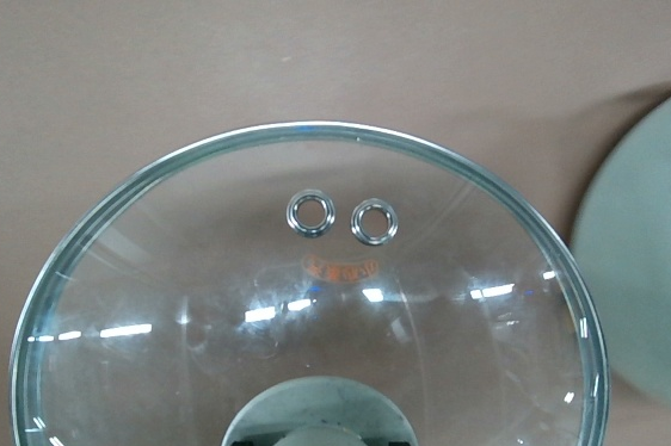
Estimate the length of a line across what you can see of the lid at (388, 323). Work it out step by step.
Physical span ≈ 24.2 cm
Opposite edges: (20, 323), (597, 324)
Span in the image = √((597 − 20)² + (324 − 323)²) = 577 px
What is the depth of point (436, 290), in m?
0.26
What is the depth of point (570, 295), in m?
0.21
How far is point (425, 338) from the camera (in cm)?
27.9
